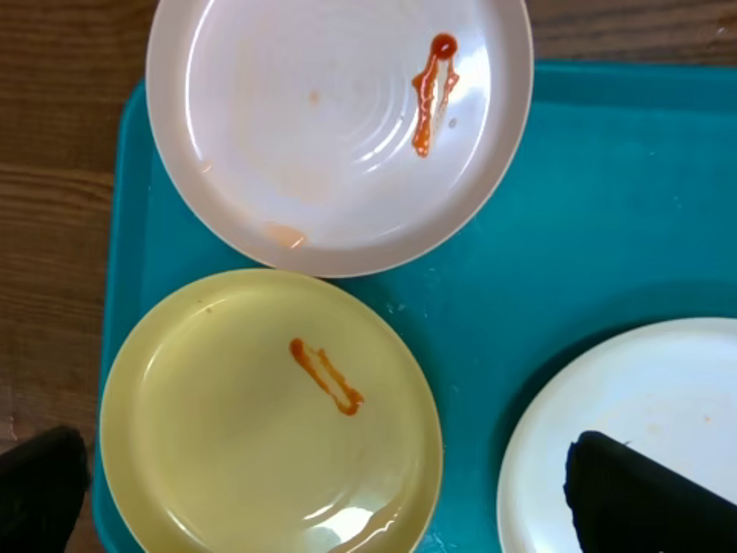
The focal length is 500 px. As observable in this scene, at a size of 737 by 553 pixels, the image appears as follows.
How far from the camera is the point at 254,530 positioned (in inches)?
10.99

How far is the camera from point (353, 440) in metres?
0.271

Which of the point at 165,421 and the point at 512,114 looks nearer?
the point at 512,114

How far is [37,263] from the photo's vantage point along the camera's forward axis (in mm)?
288

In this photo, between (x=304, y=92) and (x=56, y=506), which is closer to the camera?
(x=56, y=506)

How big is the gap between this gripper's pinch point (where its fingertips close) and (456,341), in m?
0.182

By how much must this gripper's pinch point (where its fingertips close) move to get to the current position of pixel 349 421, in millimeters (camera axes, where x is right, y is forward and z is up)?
(-2, 176, -45)

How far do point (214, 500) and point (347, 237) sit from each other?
16.9cm

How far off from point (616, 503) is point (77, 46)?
1.114 feet

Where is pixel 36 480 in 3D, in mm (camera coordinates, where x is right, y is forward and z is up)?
(-54, 76, -33)

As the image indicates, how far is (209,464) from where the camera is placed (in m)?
0.279

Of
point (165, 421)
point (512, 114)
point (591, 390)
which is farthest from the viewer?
point (165, 421)

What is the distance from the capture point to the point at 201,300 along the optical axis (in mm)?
268

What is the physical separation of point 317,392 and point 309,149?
0.430ft

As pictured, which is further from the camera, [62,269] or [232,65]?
[62,269]

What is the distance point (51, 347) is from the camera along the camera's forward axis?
28.9cm

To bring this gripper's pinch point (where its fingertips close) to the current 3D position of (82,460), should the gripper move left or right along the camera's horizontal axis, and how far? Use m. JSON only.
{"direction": "left", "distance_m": 0.047}

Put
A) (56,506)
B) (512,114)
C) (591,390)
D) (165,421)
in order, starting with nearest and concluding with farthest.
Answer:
(56,506) < (512,114) < (591,390) < (165,421)

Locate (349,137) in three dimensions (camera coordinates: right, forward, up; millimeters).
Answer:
(-10, 261, 73)

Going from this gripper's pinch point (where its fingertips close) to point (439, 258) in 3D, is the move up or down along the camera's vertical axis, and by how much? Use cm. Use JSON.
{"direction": "up", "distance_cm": 4.3}

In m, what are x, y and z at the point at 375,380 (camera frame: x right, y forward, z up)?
(0.003, 0.267, -0.055)

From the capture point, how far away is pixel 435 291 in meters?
0.268

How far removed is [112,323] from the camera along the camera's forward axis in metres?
0.269

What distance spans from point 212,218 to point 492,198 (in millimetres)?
146

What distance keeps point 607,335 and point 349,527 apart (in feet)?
0.560

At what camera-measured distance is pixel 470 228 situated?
0.873 feet

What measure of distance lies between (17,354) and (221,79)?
0.689 ft
